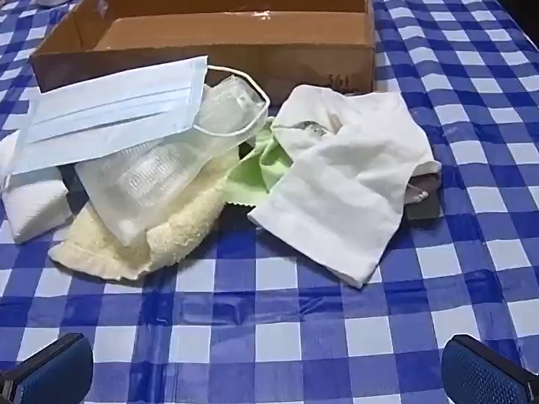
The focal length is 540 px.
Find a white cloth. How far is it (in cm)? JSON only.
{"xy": [354, 149], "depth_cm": 37.9}
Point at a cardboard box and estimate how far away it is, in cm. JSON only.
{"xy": [290, 25], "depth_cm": 61.0}
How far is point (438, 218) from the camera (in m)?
0.38
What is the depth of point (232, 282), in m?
0.36
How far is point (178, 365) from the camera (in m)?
0.32
